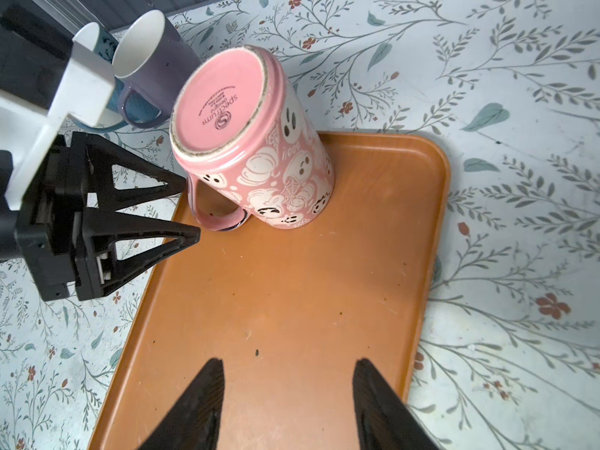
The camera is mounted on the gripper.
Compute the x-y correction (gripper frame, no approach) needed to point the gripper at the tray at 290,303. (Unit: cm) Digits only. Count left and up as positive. -0.4, -7.2
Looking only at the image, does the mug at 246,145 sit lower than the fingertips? no
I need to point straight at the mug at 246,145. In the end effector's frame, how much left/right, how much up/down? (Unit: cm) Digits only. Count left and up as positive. +2.2, +5.9
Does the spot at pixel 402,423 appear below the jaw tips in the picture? yes
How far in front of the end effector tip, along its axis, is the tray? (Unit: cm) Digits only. 11.1
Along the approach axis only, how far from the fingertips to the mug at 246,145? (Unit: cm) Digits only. 8.8
